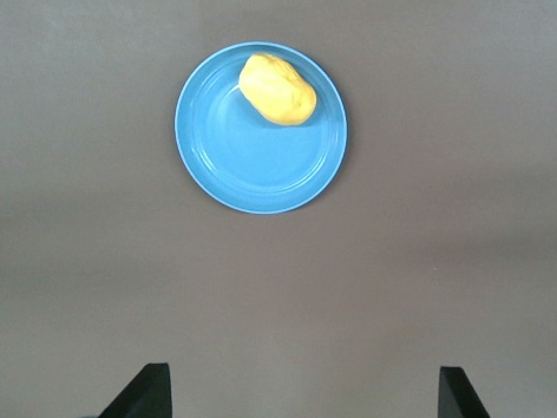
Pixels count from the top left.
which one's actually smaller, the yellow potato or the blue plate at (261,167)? The yellow potato
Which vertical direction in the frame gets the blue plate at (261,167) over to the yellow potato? Up
